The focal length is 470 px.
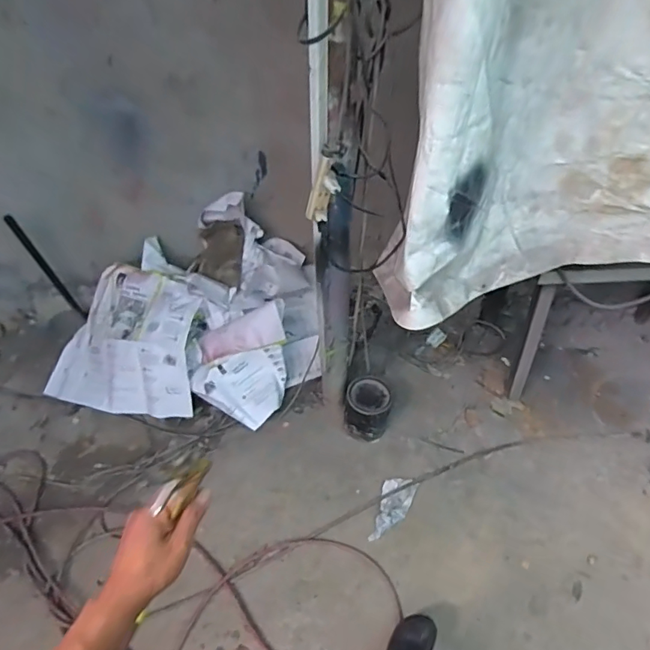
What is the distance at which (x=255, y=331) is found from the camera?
1822 mm

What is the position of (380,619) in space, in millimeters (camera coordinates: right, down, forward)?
(165, 879, 1262)

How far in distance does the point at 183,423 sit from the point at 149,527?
1434 millimetres

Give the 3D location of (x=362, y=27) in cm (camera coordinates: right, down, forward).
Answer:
(7.5, -51.2, 95.4)

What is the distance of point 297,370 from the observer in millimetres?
1940

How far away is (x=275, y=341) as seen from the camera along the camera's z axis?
5.911 feet

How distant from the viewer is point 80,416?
6.039 feet

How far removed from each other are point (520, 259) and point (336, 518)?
3.192 feet

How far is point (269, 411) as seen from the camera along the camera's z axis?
1773 millimetres

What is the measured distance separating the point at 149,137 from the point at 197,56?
32.7 cm

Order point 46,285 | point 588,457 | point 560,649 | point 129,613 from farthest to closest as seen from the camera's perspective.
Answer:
point 46,285
point 588,457
point 560,649
point 129,613

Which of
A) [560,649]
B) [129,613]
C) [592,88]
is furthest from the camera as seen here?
[560,649]

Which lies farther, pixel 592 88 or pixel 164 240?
pixel 164 240

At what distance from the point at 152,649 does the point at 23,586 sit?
1.537 ft

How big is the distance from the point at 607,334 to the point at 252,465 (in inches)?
63.08

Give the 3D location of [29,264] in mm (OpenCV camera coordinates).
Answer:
(-1152, -201, 2061)

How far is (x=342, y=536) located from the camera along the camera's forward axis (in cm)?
144.6

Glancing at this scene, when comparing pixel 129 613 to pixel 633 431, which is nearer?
pixel 129 613

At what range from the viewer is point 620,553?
1.293 meters

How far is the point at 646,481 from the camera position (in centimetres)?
148.3

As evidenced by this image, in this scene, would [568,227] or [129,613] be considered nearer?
[129,613]

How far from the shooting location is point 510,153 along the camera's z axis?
1.028m

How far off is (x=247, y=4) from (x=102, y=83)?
52.2 cm
